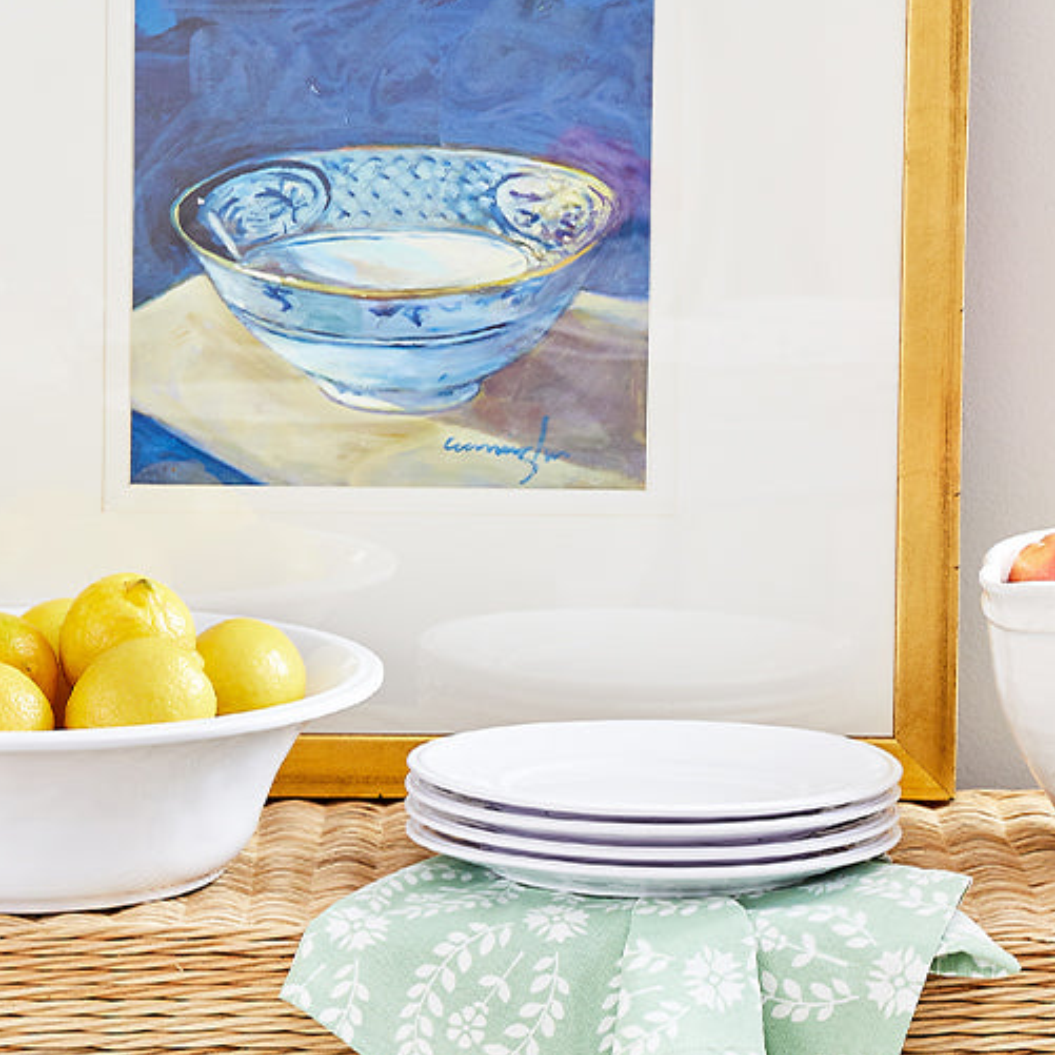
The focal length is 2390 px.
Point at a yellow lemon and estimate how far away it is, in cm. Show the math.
Position in the image: (142, 685)
Edge pixels: (70, 698), (207, 677)
Size in pixels = √((207 − 70)² + (698 − 677)²) = 139 px
True size ≈ 7.2 cm
Depth = focal length × true size ÷ size in pixels = 2390 × 7.2 ÷ 139 = 123.8 cm
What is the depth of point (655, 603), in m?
1.497
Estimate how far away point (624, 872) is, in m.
1.242
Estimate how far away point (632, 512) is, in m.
1.495
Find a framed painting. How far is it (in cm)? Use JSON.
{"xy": [405, 171], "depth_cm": 148.7}
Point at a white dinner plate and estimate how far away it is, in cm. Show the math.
Position in the image: (647, 874)
Edge pixels: (411, 837), (887, 849)
Size in pixels = √((887 − 411)² + (849 − 837)²) = 476 px
True size ≈ 24.9 cm
Depth = focal length × true size ÷ size in pixels = 2390 × 24.9 ÷ 476 = 125.0 cm
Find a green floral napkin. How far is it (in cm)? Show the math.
Position in the image: (637, 990)
Edge pixels: (283, 997), (1016, 971)
Size in pixels = √((1016 − 283)² + (997 − 971)²) = 733 px
True size ≈ 37.0 cm
Depth = focal length × true size ÷ size in pixels = 2390 × 37.0 ÷ 733 = 120.6 cm
